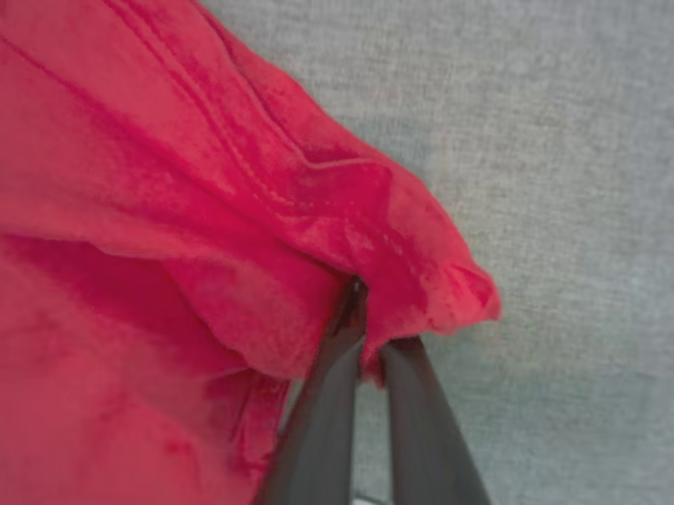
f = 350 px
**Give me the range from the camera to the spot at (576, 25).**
8.1 centimeters

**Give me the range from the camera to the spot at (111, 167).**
9.9 centimeters

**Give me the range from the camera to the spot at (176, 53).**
8.9 centimeters

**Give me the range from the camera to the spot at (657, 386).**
9.9 centimeters

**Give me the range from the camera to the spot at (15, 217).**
10.4 centimeters

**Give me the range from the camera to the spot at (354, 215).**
9.1 centimeters

